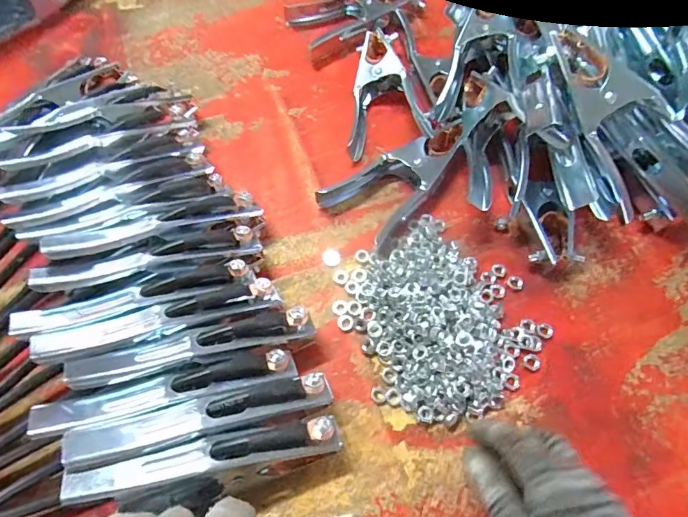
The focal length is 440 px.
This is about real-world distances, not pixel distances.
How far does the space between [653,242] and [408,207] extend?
21.6 cm

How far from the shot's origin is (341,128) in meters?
0.455

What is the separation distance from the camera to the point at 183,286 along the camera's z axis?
13.39 inches

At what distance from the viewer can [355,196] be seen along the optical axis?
42.2 centimetres

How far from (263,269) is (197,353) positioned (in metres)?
0.106

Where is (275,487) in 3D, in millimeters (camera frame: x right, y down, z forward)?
(-50, 166, 321)

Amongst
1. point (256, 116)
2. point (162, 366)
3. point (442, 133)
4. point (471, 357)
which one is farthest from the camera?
point (256, 116)

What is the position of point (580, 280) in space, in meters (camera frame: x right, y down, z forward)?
(0.202, 0.019, 0.378)

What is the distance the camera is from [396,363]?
0.349 metres

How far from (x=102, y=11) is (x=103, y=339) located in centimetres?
45.0

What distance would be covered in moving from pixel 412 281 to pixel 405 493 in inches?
6.20

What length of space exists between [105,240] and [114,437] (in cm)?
15.0

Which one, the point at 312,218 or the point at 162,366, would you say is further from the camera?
the point at 312,218

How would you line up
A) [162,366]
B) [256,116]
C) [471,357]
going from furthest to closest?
[256,116]
[471,357]
[162,366]

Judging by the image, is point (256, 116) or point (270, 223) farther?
point (256, 116)

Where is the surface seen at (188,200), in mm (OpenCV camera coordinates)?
(-134, -50, 380)

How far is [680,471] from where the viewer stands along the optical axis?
0.315m

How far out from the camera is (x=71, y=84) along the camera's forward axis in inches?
17.40

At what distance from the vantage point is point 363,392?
1.145 feet

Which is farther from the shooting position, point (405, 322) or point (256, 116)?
point (256, 116)

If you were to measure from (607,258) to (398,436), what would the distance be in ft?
0.780

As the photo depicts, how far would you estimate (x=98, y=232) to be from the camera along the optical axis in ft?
1.148

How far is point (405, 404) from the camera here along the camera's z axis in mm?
340
